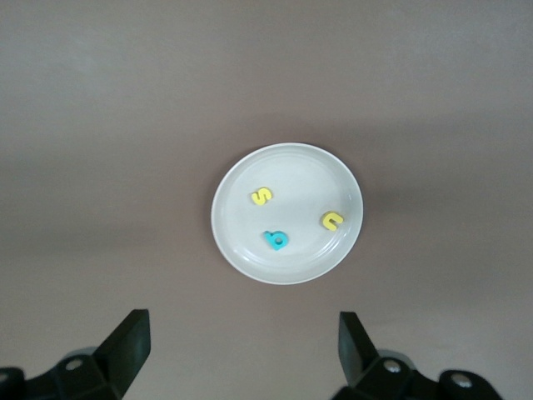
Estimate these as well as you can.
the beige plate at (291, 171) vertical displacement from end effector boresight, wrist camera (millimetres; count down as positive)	-69
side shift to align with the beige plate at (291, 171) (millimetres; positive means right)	43
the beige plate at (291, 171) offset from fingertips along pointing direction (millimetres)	264
